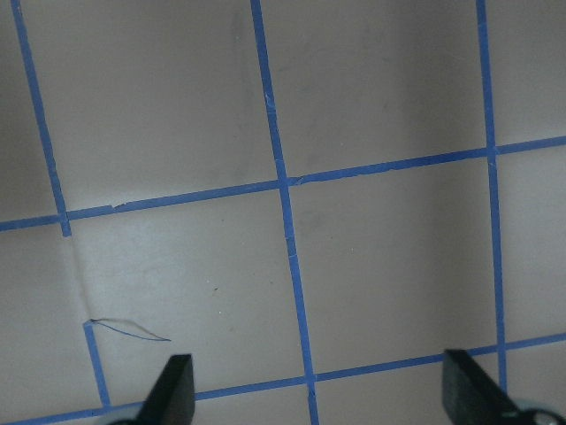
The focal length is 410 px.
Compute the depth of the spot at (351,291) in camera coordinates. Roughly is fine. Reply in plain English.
Estimated at 483 millimetres.
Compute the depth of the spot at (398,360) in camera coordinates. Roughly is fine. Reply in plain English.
Estimated at 500 millimetres.
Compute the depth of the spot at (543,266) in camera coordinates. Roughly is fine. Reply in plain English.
Estimated at 488 millimetres.
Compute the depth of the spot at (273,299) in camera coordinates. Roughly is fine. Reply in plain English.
Estimated at 481 millimetres.
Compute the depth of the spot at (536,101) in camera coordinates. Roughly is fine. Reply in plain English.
Estimated at 456 millimetres.
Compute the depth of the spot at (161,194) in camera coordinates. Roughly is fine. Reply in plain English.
Estimated at 456 millimetres.
